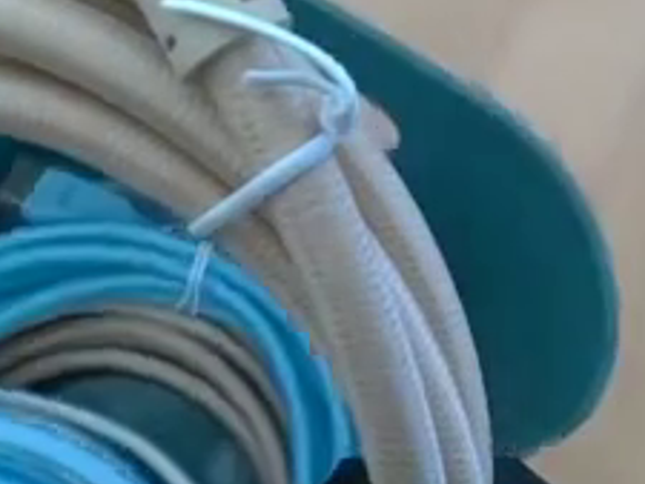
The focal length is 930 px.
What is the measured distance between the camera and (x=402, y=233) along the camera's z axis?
8.6 cm

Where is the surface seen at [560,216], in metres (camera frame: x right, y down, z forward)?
(0.047, -0.005, 0.185)

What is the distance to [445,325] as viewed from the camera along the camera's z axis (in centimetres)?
8.8

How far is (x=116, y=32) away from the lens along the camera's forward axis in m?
0.085

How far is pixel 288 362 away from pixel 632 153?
138 millimetres

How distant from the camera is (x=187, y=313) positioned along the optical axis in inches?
10.72

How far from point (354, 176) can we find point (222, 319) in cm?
19.1

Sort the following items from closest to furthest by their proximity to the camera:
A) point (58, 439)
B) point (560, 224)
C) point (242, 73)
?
1. point (242, 73)
2. point (560, 224)
3. point (58, 439)

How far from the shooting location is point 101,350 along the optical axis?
0.275 meters

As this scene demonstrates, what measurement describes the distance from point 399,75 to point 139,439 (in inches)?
4.89

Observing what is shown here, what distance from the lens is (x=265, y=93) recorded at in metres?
0.081

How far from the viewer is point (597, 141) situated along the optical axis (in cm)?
31.1

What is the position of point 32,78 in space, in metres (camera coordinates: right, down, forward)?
(-0.027, -0.015, 0.088)

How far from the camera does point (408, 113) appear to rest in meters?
0.199

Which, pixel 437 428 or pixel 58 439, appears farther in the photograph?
pixel 58 439

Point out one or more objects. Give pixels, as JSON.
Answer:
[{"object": "white tie", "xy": [273, 147]}]

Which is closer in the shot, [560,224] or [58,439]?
[560,224]

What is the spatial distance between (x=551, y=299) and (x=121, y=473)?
0.116 metres
